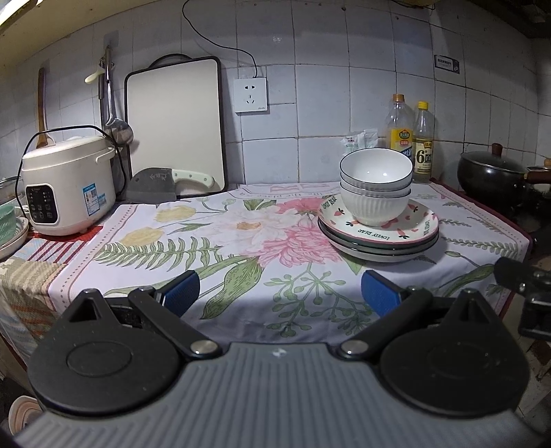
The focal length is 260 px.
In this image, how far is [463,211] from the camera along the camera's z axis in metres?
0.490

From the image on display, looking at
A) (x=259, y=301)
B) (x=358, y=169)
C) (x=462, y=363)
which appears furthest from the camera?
(x=358, y=169)

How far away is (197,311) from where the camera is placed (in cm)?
29.8

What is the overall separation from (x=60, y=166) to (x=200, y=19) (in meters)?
0.506

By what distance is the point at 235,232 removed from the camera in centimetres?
45.5

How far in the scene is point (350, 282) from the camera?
312mm

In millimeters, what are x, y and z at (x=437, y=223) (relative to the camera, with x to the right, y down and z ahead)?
(238, 17, 330)

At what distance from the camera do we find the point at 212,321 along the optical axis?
304mm

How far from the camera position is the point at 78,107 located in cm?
56.5

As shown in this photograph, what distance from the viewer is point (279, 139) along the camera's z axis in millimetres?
675

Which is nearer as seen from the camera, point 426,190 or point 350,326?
point 350,326

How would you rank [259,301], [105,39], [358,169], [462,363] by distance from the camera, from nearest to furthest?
[462,363] → [259,301] → [358,169] → [105,39]

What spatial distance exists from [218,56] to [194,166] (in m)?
0.301

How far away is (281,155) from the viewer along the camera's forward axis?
0.692 m

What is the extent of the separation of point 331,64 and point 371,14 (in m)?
0.222

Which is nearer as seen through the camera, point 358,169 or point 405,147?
point 358,169

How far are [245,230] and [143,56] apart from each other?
0.563 metres

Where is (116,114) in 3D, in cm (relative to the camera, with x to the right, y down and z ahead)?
(-45.9, -27.9, 59.1)

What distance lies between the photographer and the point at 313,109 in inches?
25.54

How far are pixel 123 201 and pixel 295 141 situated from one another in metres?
0.513

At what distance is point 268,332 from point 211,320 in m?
0.076

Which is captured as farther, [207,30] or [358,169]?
[207,30]

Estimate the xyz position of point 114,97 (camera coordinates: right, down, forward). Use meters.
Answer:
(-0.463, -0.327, 0.572)
